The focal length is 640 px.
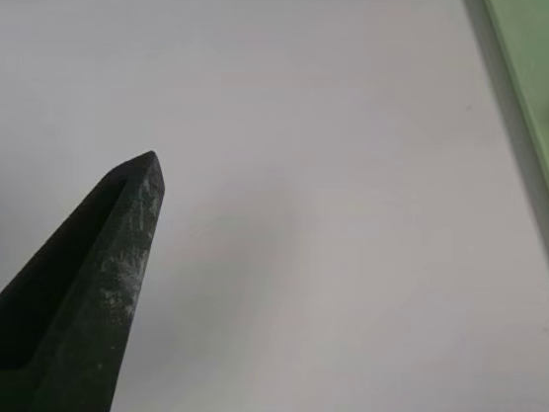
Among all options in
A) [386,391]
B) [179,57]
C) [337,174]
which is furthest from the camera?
[179,57]

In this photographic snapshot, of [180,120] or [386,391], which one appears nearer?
[386,391]

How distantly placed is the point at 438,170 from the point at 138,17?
0.536 ft

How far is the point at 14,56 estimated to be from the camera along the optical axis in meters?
0.320

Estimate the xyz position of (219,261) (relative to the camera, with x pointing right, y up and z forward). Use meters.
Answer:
(-0.023, -0.024, 0.286)

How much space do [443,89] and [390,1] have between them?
5.3 cm

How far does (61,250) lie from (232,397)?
192mm

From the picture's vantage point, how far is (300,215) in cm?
28.7

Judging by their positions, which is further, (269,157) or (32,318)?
(269,157)

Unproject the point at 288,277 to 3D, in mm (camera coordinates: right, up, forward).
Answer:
(7, -31, 281)

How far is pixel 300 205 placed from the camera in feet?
0.945

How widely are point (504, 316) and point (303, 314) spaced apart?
0.087 metres

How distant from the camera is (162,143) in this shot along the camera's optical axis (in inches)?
11.88

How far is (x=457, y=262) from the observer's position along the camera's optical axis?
0.902 ft

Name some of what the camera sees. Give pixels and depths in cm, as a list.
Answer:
- table [259, 83]: 30.4 cm

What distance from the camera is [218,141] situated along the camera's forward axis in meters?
0.299

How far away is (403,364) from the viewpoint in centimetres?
26.7

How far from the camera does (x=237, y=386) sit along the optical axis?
27.3 cm
